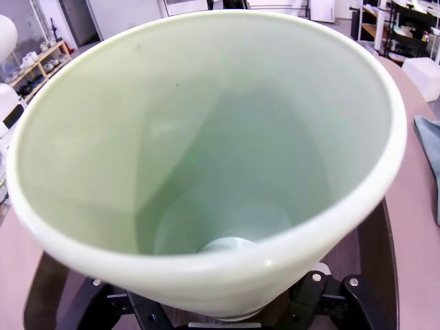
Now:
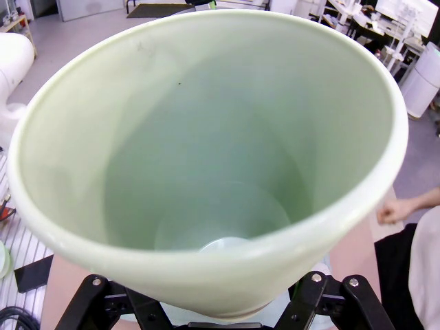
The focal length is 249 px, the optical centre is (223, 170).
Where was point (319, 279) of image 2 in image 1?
on the gripper
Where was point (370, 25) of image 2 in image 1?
[412, 6]
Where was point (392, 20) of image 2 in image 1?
[432, 2]
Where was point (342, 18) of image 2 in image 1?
[381, 3]
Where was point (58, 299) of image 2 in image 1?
out of view
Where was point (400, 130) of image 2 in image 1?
on the gripper
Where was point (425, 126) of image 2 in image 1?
out of view
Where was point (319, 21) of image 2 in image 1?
[361, 13]
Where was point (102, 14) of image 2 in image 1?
hidden
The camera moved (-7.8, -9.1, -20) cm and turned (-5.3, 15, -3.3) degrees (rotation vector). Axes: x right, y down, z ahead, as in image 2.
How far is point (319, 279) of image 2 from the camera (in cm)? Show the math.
Same point in image 1: it moves with the camera, so can't triangulate
Estimated depth ~ 9.6 cm
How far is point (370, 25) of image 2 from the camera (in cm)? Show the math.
Same point in image 1: (412, 6)
Lens distortion: too large to triangulate
Estimated depth ~ 181.1 cm
